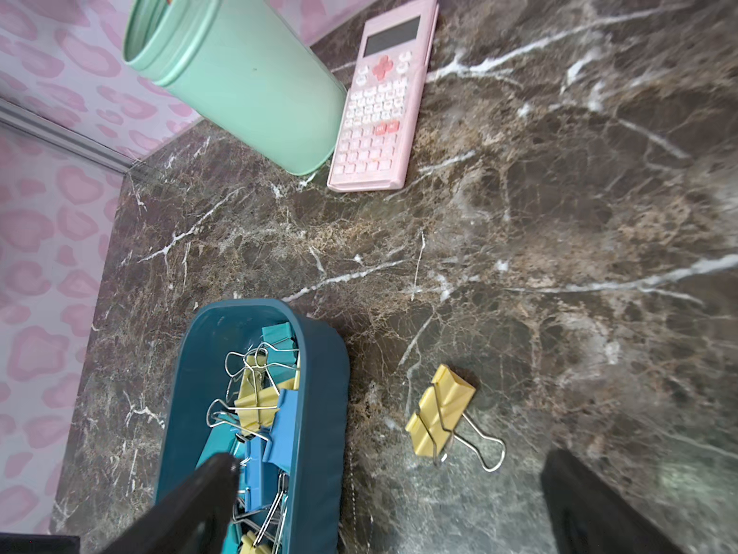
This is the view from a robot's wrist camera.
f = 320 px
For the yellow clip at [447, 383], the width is 2.8cm.
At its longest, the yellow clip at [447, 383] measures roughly 5.2cm.
